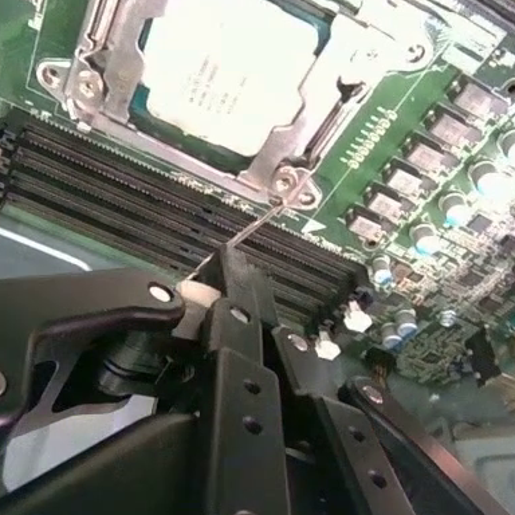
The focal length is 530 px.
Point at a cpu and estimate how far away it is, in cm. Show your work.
Pixel: (227, 69)
Opposite edges: (151, 36), (296, 94)
Apparent size = sqrt((296 - 151)^2 + (94 - 36)^2) = 156 px
True size: about 4.5 cm
Distance = focal length * true size / apparent size = 530 * 4.5 / 156 = 15.3 cm
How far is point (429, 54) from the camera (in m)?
0.15
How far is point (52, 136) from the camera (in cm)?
18.2
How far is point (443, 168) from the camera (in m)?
0.18
